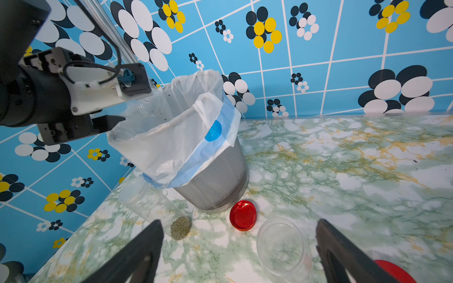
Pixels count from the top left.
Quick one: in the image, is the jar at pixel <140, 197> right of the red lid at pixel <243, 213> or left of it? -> left
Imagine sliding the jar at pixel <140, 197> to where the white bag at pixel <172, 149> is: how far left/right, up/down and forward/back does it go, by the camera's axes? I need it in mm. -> 81 millimeters to the right, then 87 millimeters up, then 51 millimeters back
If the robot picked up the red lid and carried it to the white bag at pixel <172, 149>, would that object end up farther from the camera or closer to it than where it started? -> closer
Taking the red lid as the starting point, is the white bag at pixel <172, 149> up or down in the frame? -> up
